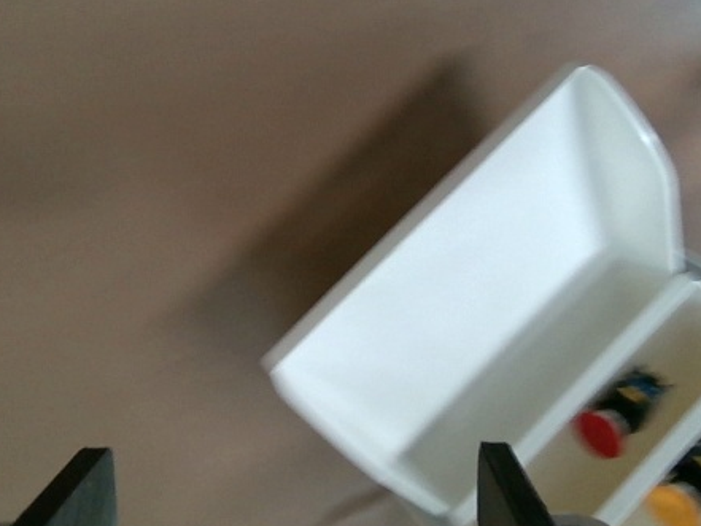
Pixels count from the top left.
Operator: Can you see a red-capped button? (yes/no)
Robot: Yes.
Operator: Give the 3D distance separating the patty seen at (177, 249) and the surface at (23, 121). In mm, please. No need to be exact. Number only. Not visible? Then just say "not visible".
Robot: not visible
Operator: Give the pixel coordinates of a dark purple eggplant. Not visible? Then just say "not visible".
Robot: not visible
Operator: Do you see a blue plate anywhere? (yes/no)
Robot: No.
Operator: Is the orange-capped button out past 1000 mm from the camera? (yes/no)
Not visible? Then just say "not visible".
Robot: No.
